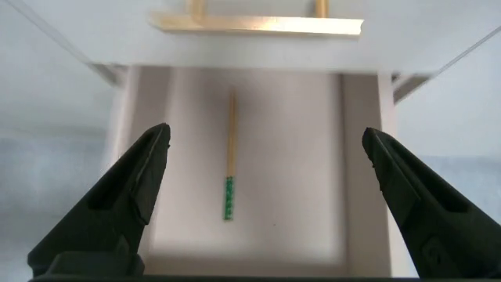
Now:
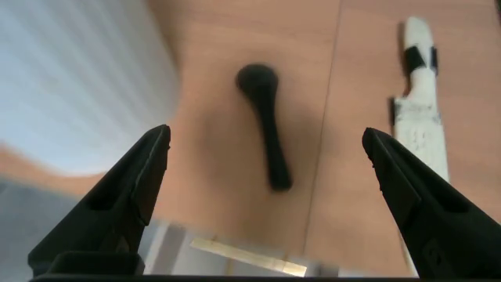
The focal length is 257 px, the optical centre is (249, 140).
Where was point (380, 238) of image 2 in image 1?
out of view
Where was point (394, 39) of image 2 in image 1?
out of view
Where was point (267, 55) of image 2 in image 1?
out of view
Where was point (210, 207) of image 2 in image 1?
out of view
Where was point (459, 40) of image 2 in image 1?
out of view
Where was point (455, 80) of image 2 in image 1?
out of view
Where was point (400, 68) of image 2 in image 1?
out of view
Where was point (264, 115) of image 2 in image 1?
out of view
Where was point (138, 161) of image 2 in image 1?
on the gripper
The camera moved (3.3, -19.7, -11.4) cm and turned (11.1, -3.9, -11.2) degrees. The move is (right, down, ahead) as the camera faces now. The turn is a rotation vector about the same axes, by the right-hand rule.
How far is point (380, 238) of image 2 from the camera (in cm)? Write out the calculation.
In image 1: out of view, so can't triangulate
Depth by eye: about 22.0 cm
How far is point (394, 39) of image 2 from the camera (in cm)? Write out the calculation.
In image 1: out of view, so can't triangulate
Depth by eye: about 34.6 cm
